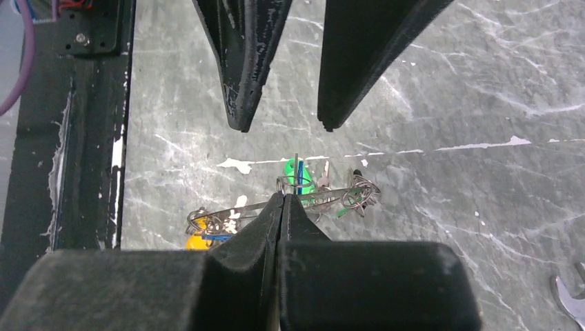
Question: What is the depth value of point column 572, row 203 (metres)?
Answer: The camera is 0.297 metres from point column 572, row 203.

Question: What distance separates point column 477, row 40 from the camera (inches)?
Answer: It's 13.3 inches away.

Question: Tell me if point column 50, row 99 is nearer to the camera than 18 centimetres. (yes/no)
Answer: No.

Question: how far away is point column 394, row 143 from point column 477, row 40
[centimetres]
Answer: Approximately 15.9 centimetres.

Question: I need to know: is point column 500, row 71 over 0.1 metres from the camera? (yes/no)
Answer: Yes.

